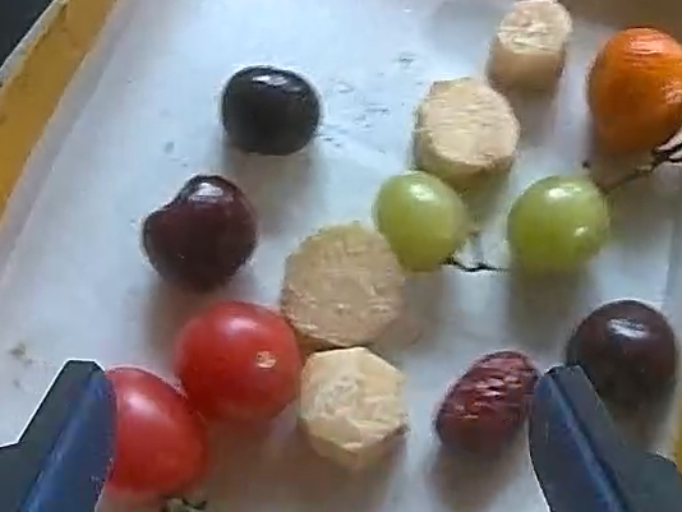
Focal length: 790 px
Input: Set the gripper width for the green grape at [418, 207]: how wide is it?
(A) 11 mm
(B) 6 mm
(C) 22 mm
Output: C
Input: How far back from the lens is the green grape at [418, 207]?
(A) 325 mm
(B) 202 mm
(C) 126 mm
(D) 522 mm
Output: B
